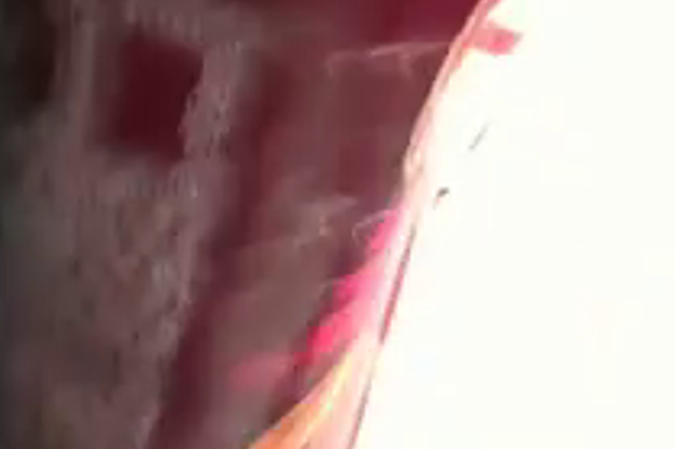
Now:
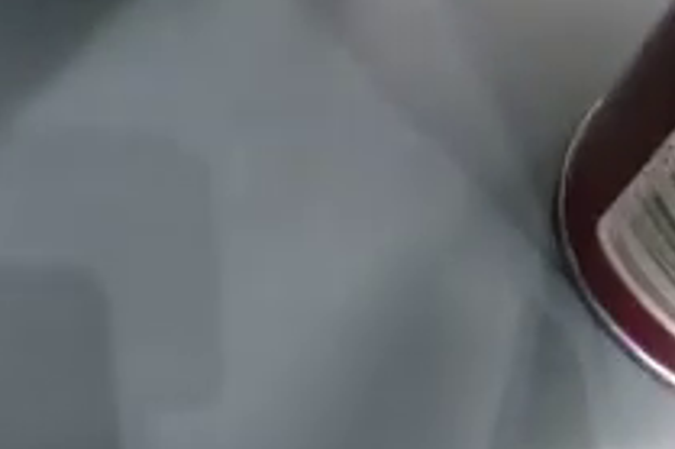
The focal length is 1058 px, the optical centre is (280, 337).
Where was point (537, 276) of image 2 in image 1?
out of view
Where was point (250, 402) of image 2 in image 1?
out of view
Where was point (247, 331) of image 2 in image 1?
out of view
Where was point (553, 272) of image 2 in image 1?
out of view
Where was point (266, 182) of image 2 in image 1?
out of view
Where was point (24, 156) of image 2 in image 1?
out of view
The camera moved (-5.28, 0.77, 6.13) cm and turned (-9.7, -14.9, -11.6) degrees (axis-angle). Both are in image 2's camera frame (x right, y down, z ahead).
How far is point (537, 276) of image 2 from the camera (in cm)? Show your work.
Same point in image 1: out of view, so can't triangulate
Depth by eye ~ 17.3 cm
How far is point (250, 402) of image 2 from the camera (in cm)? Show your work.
Same point in image 1: out of view, so can't triangulate
Depth by eye ~ 16.2 cm
